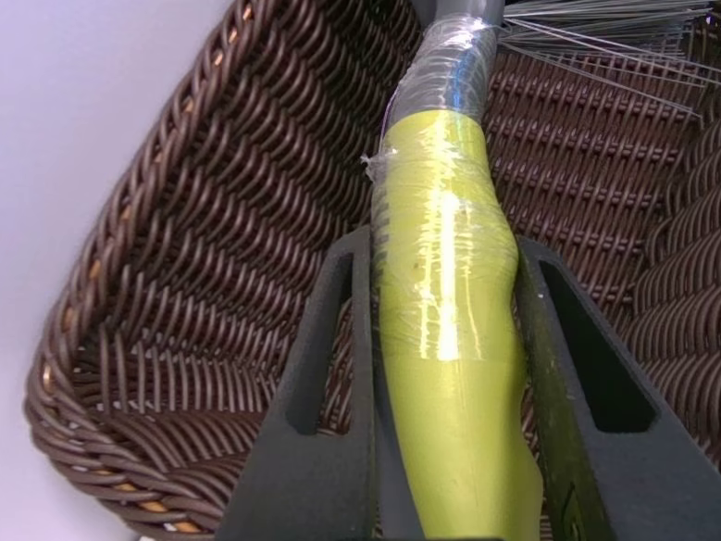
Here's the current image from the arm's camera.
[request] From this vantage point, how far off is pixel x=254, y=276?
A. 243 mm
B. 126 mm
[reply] A.
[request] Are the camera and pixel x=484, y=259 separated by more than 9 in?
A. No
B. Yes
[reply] A.
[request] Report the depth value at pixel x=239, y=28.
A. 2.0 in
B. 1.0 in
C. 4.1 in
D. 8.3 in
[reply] D.
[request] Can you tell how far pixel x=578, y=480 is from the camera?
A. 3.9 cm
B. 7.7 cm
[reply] B.
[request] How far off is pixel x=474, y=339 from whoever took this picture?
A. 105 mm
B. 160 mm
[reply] A.
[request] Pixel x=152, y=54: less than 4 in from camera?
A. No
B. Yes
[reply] A.
